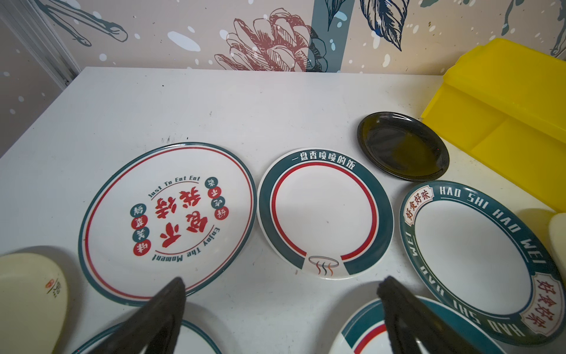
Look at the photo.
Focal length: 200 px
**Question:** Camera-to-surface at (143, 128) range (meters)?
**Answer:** Approximately 0.347 m

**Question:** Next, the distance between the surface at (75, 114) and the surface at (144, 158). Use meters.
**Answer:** Approximately 0.208 m

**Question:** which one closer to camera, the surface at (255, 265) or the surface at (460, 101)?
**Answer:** The surface at (255, 265)

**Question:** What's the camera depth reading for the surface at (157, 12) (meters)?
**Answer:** Approximately 0.395 m

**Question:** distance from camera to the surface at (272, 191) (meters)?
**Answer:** Approximately 0.281 m

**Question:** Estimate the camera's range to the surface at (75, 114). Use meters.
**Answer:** Approximately 0.359 m

